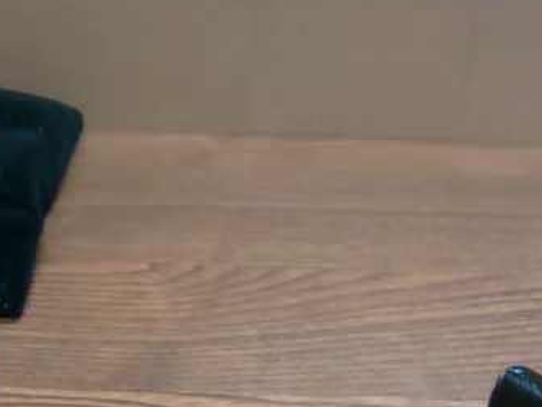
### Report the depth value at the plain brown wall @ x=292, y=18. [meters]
~0.562 meters.

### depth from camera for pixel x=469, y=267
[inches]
~16.3 inches.

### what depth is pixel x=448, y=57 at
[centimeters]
~58.7 centimeters.

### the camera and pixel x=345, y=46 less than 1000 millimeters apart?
Yes.

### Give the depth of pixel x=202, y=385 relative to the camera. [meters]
~0.306 meters.

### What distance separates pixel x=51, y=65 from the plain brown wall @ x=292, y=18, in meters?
~0.273 meters.

